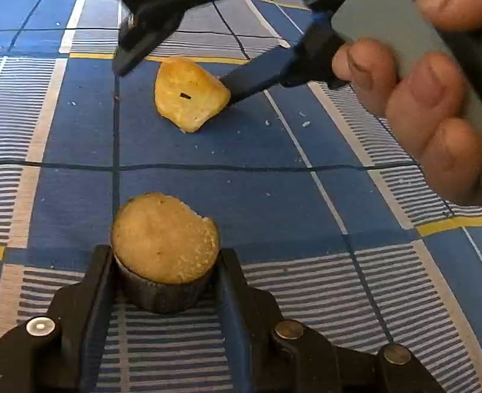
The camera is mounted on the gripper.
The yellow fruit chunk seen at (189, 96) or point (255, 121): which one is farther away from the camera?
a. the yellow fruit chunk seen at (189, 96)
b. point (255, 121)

b. point (255, 121)

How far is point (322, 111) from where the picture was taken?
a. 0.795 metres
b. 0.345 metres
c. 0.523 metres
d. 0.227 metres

d. 0.227 metres

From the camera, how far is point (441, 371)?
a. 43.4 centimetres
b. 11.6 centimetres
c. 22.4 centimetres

b. 11.6 centimetres

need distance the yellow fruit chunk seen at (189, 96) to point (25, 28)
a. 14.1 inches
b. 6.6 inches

b. 6.6 inches

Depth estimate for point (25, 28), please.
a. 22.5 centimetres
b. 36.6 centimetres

a. 22.5 centimetres

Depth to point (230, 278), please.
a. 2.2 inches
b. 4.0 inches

b. 4.0 inches

